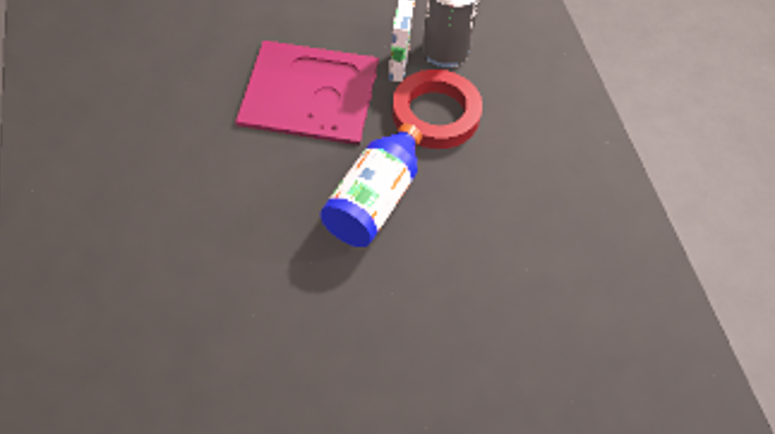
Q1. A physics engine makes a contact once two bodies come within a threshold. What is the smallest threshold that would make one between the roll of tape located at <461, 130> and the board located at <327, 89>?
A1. 3 centimeters.

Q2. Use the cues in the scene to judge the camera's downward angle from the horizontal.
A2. 57°.

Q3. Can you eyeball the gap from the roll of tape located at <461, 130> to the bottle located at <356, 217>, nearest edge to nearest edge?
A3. 1 centimeter.

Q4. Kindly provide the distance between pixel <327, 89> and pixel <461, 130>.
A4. 19 centimeters.

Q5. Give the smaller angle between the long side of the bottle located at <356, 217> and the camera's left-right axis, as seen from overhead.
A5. 61°.

